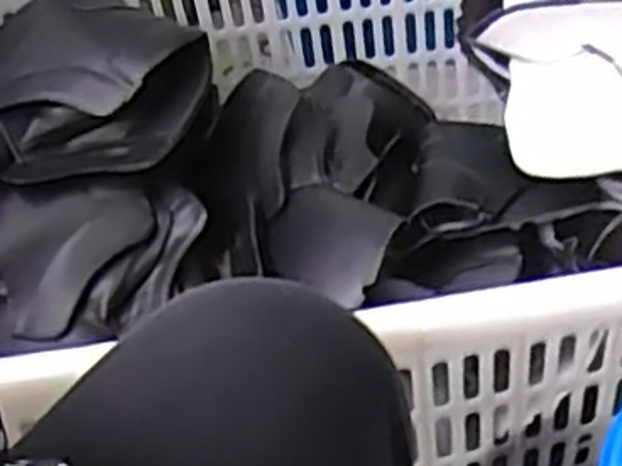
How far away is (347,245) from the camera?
780 mm

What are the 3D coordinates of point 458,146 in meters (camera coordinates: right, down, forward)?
(0.139, -0.082, 0.944)

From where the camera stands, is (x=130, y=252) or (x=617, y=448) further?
(x=130, y=252)

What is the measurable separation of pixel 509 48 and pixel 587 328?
0.338 metres

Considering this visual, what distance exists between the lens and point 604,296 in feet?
1.796

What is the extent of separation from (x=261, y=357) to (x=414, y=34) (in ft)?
1.931

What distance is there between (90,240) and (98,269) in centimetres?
2.4

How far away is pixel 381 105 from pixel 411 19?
0.100 meters

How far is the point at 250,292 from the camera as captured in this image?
46.3 cm

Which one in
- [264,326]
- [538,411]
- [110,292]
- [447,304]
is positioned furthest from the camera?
[110,292]

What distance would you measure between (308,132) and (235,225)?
0.374 feet

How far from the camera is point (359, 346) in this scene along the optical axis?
454mm

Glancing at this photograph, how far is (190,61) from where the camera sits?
0.813m

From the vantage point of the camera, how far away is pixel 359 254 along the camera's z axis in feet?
2.513

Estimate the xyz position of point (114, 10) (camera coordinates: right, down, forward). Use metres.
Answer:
(-0.163, -0.185, 0.852)

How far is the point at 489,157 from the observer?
3.073ft

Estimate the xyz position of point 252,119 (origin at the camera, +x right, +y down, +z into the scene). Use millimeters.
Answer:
(-51, -102, 906)

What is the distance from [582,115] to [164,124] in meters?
0.356

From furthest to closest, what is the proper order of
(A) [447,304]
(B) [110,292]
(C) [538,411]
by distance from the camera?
1. (B) [110,292]
2. (C) [538,411]
3. (A) [447,304]

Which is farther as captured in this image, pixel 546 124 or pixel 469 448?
pixel 546 124

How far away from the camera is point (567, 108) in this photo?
2.852 feet

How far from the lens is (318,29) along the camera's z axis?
97.0 centimetres
